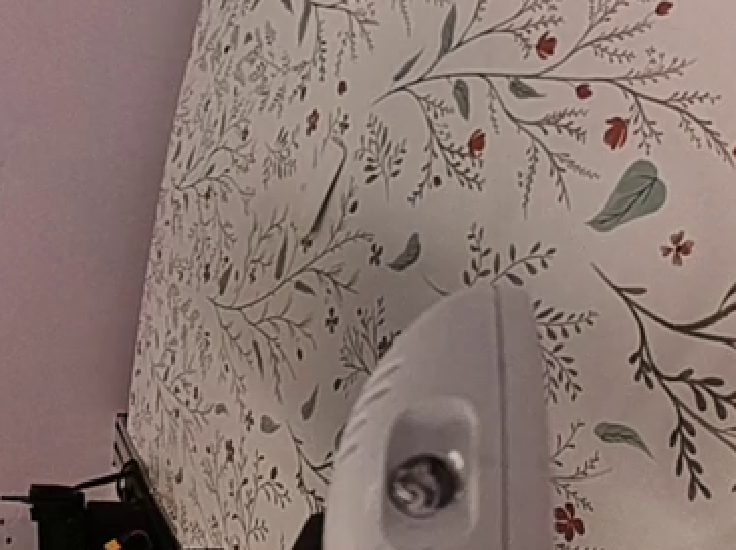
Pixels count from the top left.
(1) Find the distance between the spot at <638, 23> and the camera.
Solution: ~21.7 cm.
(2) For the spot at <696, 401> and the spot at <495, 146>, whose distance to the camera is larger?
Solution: The spot at <495, 146>.
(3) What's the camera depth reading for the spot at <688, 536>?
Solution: ~18.3 cm.
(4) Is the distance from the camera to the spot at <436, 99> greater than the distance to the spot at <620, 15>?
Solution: Yes.
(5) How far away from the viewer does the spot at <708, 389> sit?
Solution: ~18.5 cm.
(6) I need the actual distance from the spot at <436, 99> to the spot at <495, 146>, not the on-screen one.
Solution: ~5.4 cm.
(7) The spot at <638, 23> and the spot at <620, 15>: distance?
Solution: ~1.0 cm.
